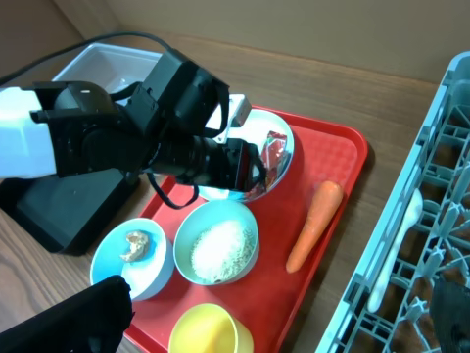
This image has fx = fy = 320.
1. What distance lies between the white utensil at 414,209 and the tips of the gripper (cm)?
about 32.3 centimetres
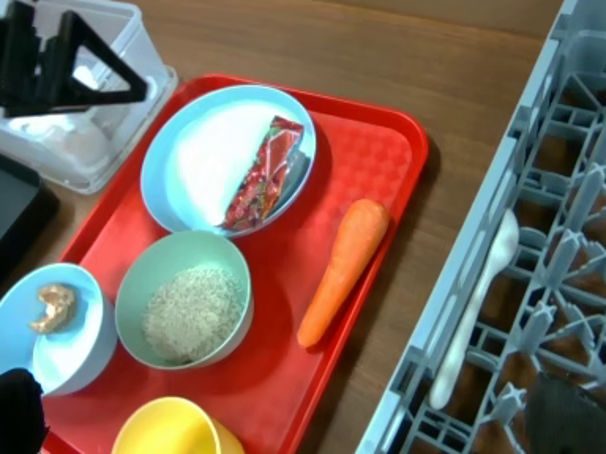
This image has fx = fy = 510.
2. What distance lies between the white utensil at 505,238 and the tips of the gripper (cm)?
about 32.3 centimetres
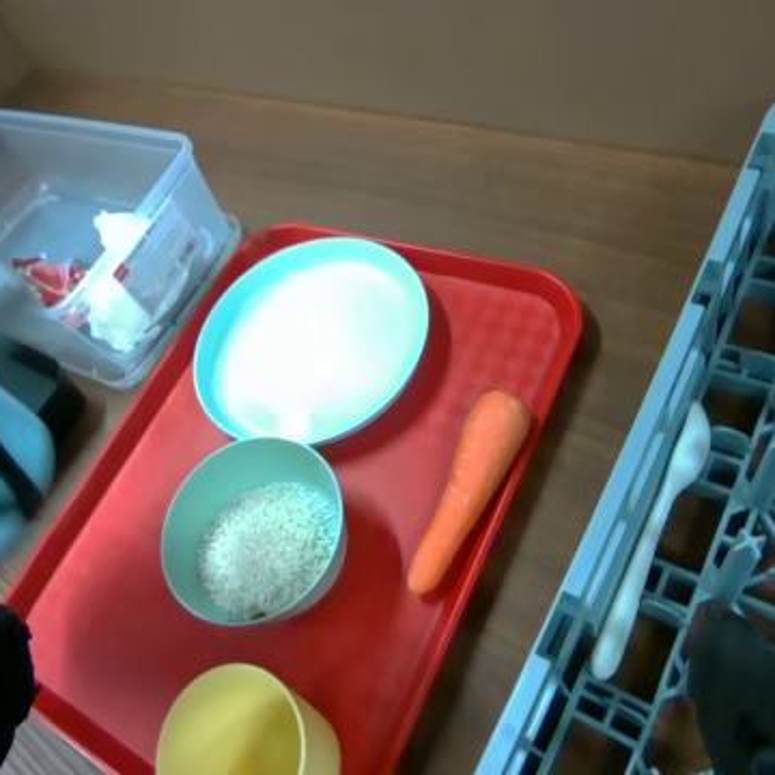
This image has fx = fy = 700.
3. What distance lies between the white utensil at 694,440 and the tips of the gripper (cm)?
about 32.8 centimetres
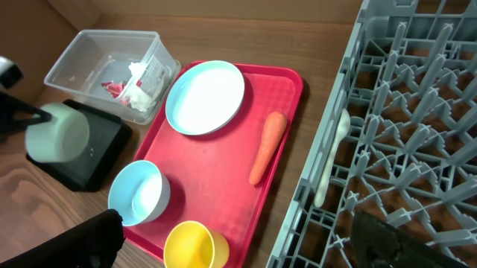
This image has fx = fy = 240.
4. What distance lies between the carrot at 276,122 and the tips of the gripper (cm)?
about 32.4 centimetres
